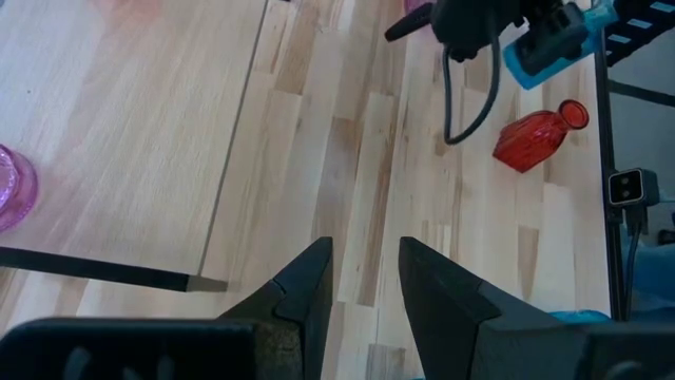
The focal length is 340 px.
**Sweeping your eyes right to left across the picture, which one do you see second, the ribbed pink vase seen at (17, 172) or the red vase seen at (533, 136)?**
The ribbed pink vase.

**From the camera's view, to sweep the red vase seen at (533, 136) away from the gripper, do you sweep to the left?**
No.

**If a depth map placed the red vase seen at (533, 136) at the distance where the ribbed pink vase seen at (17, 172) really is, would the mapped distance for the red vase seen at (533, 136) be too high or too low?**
Too low.

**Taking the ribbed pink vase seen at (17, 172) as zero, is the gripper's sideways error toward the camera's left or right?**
Right.

